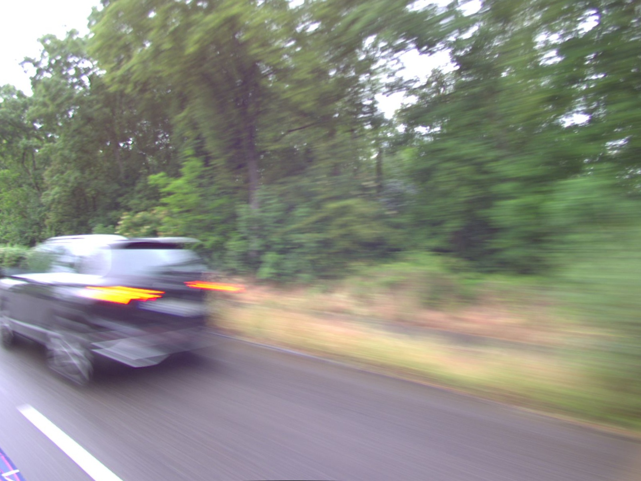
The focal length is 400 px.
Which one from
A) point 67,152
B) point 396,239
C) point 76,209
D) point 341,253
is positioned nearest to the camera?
point 341,253

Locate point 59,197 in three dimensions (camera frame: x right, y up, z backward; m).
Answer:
(-18.09, 2.91, -26.62)

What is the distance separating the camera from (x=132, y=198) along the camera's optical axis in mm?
27662

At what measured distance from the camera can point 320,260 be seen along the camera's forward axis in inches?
543

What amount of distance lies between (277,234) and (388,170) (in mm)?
16940

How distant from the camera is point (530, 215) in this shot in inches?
423

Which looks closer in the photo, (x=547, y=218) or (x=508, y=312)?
(x=508, y=312)

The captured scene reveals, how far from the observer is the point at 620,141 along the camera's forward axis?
33.6ft

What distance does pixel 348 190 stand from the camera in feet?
47.7

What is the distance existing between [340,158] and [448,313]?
22.0 feet

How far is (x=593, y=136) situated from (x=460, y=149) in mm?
3253

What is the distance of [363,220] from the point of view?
12979mm

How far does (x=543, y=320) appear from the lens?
344 inches

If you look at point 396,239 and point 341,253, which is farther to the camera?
point 396,239

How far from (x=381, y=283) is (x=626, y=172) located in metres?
6.61

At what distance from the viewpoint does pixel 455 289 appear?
1032cm

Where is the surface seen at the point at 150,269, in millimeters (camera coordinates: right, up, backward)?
(-1578, -262, -3611)

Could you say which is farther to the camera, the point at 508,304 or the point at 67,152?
the point at 67,152

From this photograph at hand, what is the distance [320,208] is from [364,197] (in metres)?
2.07

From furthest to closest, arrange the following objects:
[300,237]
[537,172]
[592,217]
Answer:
[300,237], [537,172], [592,217]

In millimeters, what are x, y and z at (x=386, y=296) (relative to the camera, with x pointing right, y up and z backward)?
(1597, -1346, -9944)

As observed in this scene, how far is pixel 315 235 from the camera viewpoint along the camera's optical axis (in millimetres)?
13820

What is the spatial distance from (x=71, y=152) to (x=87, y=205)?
497 inches
